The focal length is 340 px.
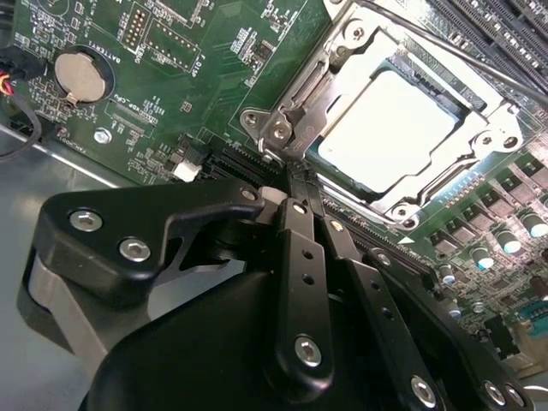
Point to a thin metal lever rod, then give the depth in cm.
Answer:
(441, 179), 15.0 cm

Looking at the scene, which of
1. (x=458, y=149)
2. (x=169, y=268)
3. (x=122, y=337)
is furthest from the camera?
(x=458, y=149)

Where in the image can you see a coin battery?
(82, 74)

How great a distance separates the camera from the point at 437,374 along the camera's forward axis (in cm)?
8.7

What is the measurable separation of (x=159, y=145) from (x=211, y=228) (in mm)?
70

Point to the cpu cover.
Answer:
(355,47)

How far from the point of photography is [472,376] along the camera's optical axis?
78 millimetres

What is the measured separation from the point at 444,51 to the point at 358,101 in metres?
0.034

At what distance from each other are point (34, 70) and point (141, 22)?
1.93 inches

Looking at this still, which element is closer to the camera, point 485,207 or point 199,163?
point 199,163

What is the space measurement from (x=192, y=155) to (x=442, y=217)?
4.84 inches

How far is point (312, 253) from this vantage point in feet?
0.311

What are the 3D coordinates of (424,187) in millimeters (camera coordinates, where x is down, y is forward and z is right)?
(-7, 154, 69)

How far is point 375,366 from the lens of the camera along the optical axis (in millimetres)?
70

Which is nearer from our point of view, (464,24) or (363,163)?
(464,24)

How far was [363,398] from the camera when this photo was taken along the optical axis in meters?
0.065

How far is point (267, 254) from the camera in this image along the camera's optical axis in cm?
10.2

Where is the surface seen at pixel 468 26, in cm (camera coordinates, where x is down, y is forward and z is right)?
(-6.1, 11.6, 6.8)

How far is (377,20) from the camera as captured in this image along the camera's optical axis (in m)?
0.115

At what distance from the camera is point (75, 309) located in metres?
0.066
